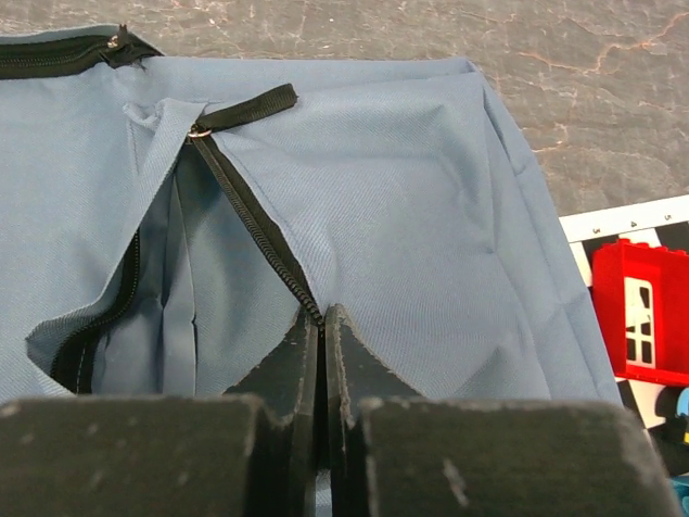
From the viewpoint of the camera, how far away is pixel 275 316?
8.73 inches

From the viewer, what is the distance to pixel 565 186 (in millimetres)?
394

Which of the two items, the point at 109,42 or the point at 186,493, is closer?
the point at 186,493

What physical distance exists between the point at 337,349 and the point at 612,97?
43.9 cm

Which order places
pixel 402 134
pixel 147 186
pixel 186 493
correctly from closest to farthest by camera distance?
pixel 186 493 < pixel 147 186 < pixel 402 134

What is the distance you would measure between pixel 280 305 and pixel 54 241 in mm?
115

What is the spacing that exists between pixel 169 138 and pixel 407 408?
0.686 feet

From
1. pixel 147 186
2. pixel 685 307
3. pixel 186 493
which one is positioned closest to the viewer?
pixel 186 493

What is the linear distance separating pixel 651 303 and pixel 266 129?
33.7 cm

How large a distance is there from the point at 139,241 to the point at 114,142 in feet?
0.208

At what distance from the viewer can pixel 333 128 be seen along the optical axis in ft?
0.749

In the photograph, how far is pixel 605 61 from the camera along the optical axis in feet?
1.440

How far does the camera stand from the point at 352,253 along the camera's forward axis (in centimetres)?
21.0

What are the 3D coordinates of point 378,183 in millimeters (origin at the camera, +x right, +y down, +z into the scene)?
(16, -35, 220)

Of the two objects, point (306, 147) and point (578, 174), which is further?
point (578, 174)

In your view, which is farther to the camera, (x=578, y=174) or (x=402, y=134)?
(x=578, y=174)

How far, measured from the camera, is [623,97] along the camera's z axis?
0.432 meters

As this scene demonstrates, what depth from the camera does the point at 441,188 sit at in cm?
23.6

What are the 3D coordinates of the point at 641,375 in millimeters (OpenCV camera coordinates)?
(209, 82, 334)

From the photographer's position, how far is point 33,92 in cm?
24.5

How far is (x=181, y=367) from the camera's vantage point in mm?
214

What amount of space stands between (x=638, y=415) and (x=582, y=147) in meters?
0.220

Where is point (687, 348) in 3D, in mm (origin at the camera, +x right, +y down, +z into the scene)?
(252, 66, 350)
